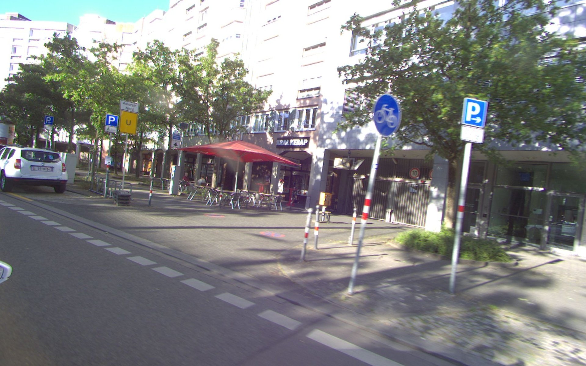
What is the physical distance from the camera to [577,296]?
5860 mm

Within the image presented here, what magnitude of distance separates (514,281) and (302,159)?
16.9 metres

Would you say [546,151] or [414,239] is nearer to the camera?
[414,239]

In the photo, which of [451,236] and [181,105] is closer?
[451,236]

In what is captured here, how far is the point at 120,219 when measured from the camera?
27.0ft

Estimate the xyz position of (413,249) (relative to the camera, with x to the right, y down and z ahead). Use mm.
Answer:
(3389, 1600, 8591)

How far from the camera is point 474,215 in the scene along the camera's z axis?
17769 mm

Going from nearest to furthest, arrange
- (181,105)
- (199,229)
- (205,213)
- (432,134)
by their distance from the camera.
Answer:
(199,229) → (432,134) → (205,213) → (181,105)

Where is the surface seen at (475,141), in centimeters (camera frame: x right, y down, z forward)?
(303, -80, 505)

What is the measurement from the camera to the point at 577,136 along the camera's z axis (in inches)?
306

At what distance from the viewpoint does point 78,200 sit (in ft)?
34.4

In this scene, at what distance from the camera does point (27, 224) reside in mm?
6402

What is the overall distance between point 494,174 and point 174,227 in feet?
46.1

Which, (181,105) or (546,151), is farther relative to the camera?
(181,105)

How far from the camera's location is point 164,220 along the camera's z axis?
353 inches

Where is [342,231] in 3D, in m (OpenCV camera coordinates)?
(1.80, 1.45, 11.23)

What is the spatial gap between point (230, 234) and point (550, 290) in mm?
7297

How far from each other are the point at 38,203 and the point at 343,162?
13.6 m

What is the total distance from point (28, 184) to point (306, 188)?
16276 millimetres

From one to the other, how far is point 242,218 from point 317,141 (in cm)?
881

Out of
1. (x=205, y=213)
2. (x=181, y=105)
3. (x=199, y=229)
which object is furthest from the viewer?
(x=181, y=105)

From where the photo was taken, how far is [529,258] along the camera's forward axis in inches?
393

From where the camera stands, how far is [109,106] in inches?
532
